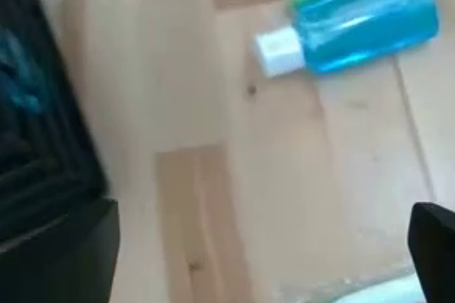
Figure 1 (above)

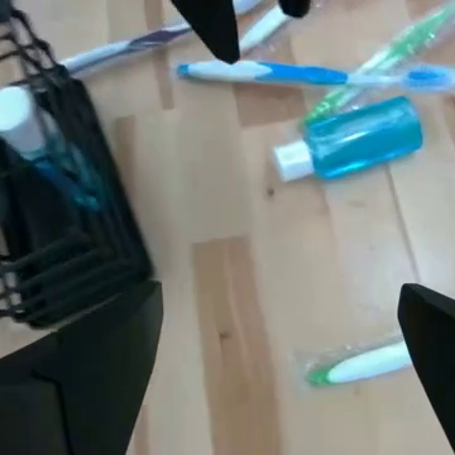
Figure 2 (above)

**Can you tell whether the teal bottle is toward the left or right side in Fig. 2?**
Right

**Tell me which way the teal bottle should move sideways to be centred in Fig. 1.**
Left

